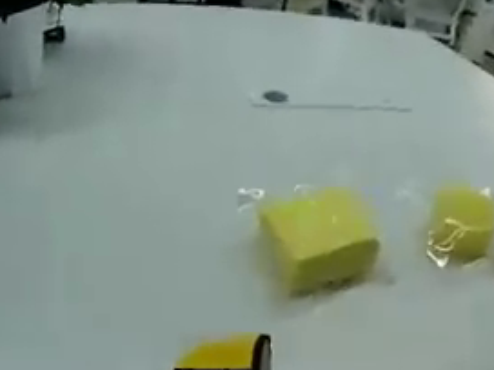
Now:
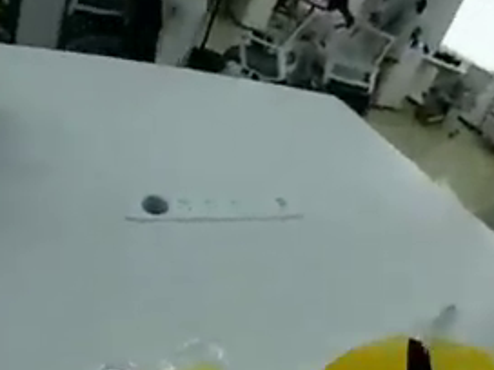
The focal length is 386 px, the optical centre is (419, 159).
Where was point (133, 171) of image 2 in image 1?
[246, 77]
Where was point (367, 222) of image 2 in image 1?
[467, 118]
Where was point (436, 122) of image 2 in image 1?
out of view
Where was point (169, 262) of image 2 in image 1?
[293, 134]
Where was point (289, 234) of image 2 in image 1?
[399, 120]
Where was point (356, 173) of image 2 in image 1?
[452, 85]
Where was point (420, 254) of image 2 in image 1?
out of view
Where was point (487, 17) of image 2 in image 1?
out of view
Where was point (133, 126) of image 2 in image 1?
[243, 48]
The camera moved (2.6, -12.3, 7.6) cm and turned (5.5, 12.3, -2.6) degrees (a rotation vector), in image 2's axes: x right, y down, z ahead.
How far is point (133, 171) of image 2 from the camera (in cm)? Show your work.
Same point in image 1: (246, 77)
Lens distortion: too large to triangulate
Estimated depth ≈ 47.5 cm
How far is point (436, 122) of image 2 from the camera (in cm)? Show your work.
Same point in image 1: out of view, so can't triangulate
Estimated depth ≈ 495.9 cm
